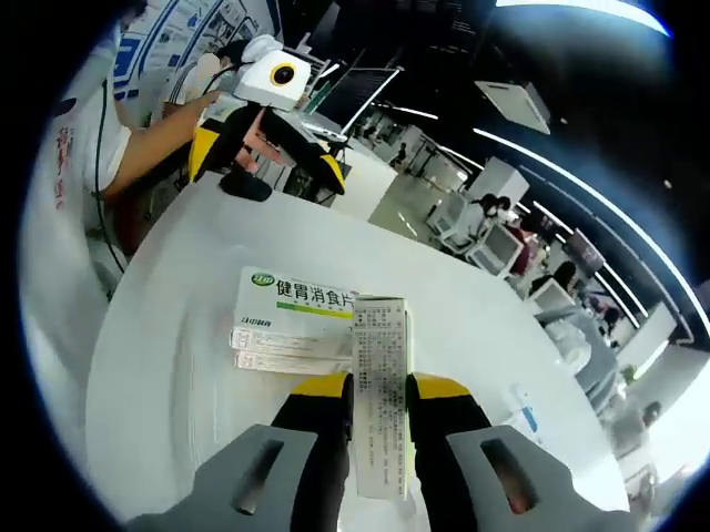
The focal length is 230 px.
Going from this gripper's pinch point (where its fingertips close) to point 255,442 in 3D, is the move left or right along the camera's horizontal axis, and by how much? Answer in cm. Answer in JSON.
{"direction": "left", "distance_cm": 4.8}

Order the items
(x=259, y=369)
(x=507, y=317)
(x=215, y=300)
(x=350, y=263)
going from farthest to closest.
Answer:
(x=507, y=317) > (x=350, y=263) > (x=215, y=300) > (x=259, y=369)

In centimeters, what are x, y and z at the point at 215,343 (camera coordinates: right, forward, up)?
(-14.0, 16.1, -6.3)

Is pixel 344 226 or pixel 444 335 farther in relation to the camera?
pixel 344 226

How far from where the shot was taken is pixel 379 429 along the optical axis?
0.098 metres

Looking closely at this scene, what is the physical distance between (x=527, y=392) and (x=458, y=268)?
42.3 centimetres

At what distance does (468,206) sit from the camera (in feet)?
8.036

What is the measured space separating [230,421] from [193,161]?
0.627ft

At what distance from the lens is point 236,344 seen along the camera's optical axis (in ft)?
0.445

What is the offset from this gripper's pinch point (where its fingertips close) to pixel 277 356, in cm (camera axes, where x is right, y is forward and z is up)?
(-8.6, 2.9, -0.9)

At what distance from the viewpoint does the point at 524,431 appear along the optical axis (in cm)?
22.3

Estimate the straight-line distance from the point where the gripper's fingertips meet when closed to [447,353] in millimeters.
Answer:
236

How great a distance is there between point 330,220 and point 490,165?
17.481 feet

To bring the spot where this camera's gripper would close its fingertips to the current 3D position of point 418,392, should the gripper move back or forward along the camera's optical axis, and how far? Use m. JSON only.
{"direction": "back", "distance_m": 0.039}

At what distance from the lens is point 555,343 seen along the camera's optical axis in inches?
31.93

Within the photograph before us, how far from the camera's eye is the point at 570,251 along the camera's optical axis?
230.7 cm

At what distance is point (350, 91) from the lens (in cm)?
57.8

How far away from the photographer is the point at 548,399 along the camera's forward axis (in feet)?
1.247

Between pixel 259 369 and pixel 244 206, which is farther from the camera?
pixel 244 206

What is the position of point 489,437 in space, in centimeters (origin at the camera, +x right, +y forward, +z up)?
(3.4, 5.2, -5.0)

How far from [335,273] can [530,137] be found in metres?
4.432

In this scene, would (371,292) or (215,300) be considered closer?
(215,300)

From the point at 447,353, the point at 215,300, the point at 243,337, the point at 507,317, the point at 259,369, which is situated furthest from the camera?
the point at 507,317

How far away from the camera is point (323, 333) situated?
0.537 feet

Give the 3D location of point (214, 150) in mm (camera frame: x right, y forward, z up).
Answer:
(-132, 137, 97)

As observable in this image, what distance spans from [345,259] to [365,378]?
28.5 centimetres

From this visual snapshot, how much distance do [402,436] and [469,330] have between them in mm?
370
